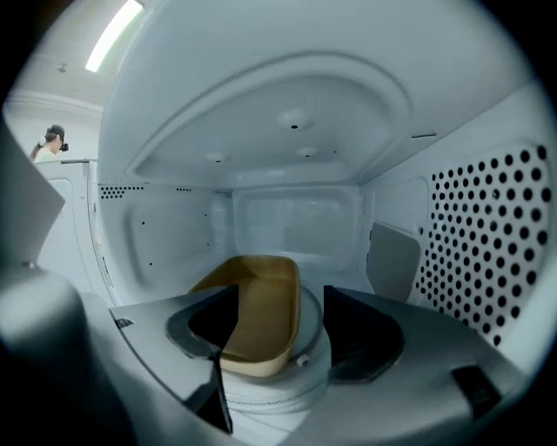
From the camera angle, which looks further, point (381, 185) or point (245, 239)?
point (245, 239)

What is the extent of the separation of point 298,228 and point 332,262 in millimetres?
99

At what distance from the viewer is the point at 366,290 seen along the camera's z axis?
0.456 ft

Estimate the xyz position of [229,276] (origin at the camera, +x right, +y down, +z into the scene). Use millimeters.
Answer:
(-82, 89, 200)

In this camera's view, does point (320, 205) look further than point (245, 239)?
No

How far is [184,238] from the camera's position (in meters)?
0.21

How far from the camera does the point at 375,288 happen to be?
114 mm

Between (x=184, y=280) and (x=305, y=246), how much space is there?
0.811 ft

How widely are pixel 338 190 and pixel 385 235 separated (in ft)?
0.44

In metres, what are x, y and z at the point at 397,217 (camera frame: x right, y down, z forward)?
(0.104, -0.004, 0.093)

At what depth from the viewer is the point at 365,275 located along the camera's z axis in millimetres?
153

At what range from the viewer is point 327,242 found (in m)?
0.25

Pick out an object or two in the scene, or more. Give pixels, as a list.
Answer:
- turntable (309, 344)
- tan food container (257, 314)

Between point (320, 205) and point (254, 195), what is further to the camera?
point (254, 195)

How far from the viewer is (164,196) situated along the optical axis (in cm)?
16.8

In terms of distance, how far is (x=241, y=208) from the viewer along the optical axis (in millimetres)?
311

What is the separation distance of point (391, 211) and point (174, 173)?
28.3cm

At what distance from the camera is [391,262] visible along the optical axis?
0.302 feet
